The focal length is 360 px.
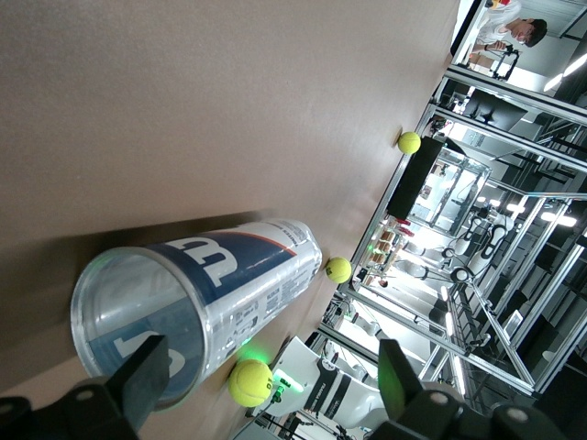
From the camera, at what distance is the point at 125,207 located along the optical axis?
0.169 meters

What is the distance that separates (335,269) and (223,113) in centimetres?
74.3

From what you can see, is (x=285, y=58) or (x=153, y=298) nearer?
(x=153, y=298)

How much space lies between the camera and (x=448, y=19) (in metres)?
0.867

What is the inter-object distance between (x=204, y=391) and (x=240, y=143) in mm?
331

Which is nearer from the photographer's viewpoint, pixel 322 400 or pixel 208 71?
pixel 208 71

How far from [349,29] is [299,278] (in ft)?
0.759

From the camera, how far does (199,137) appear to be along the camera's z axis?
0.647 ft

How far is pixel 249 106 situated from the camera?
0.756 feet

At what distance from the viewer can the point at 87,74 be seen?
123 millimetres

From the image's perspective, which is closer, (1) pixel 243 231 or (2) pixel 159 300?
(2) pixel 159 300

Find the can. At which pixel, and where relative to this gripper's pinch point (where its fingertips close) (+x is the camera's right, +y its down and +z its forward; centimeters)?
(210,302), offset (-3.1, -2.5, 0.5)

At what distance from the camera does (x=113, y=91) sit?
0.443ft

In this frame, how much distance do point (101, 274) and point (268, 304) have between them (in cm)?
9.9

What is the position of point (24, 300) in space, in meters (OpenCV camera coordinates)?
(-0.109, 0.031, 0.142)

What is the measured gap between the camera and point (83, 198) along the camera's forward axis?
0.145 m

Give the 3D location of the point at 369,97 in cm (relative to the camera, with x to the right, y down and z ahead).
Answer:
(10.5, -18.3, 51.2)

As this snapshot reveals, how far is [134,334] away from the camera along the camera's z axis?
0.191 meters
